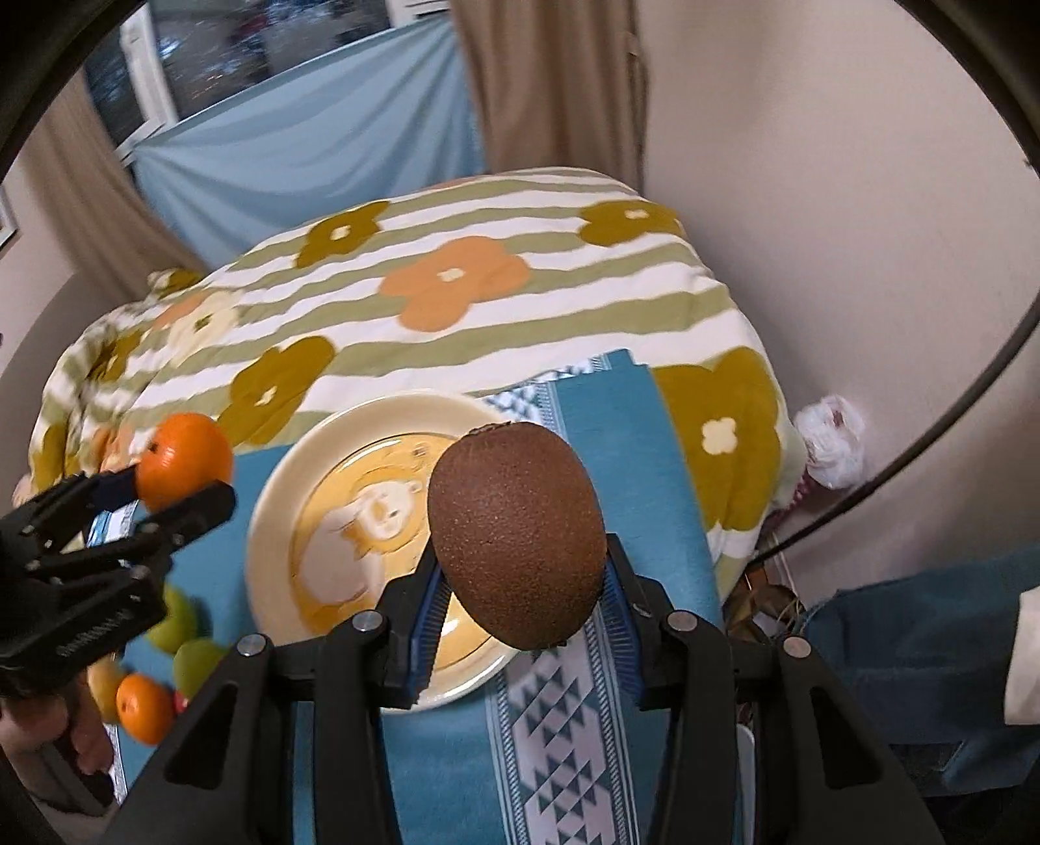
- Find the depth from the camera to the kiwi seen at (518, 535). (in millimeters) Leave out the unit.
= 94
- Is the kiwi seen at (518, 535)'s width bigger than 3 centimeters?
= yes
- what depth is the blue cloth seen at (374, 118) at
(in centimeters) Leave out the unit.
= 93.4
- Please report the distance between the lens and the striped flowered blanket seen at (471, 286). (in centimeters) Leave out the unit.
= 68.3
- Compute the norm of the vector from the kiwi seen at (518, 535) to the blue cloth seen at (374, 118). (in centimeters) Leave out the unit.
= 148.3
